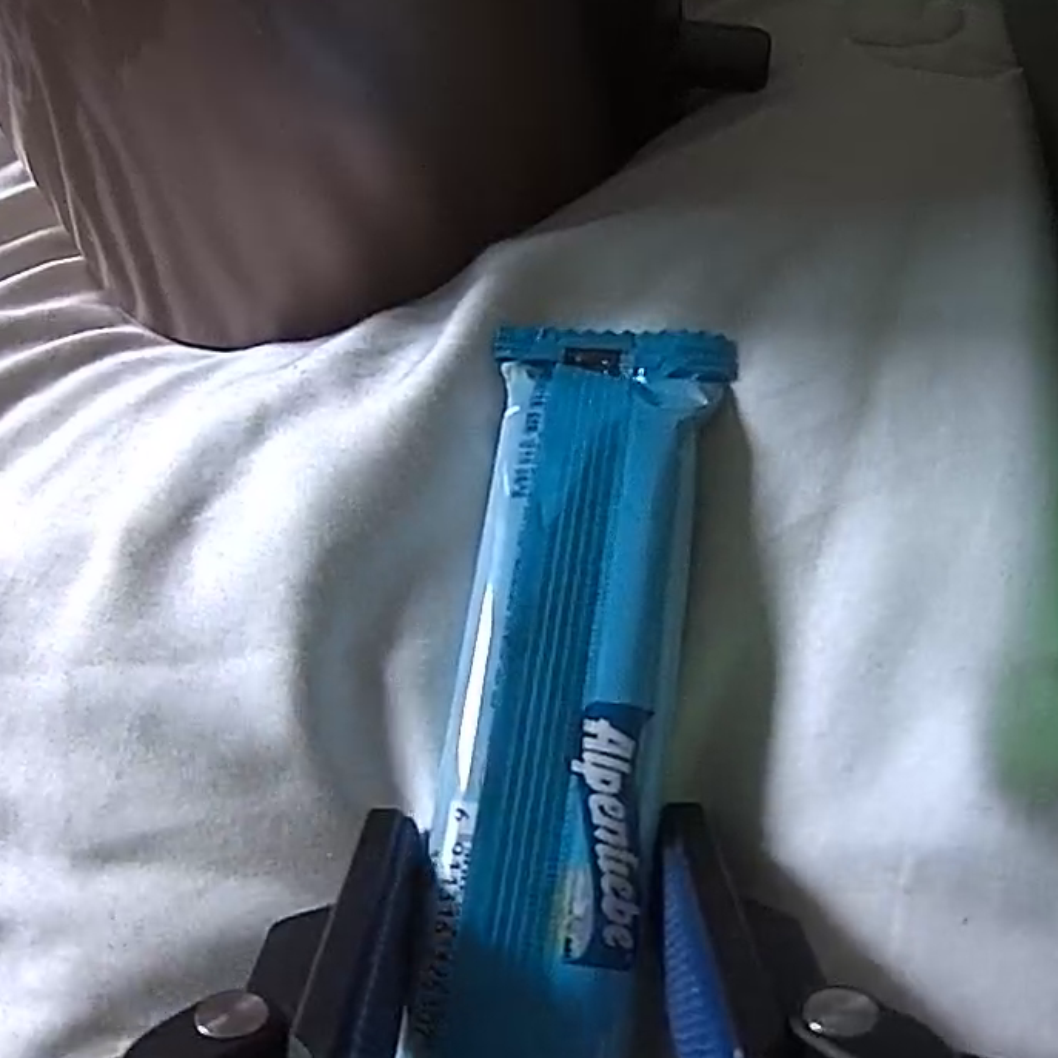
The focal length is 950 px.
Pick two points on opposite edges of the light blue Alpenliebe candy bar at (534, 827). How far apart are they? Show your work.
True span ≈ 2.5 cm
Opposite edges: (436, 814), (651, 843)
Span in the image = √((651 - 436)² + (843 - 814)²) = 217 px
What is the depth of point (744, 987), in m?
0.080
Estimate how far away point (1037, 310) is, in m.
0.122
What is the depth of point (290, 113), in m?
0.139
